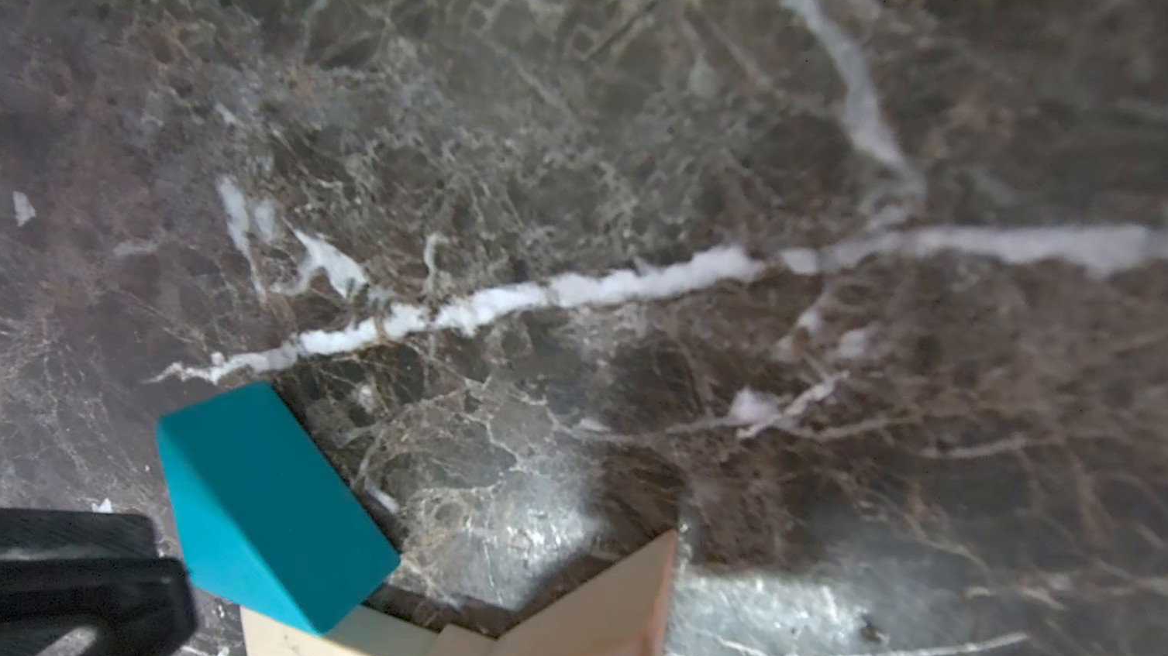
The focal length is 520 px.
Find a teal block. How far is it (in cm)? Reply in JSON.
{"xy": [286, 548], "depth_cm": 11.9}
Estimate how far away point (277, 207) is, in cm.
12.3
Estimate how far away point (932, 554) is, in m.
0.10
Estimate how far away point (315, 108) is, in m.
0.11
